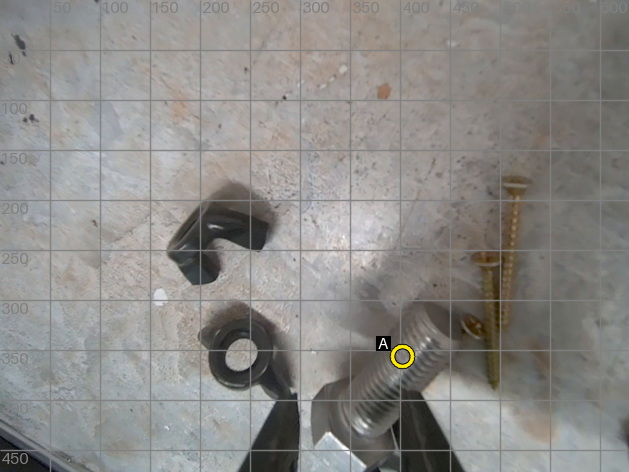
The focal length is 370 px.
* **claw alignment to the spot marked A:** right 1.5 centimeters / up 0.8 centimeters
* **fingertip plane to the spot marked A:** 0.9 centimeters
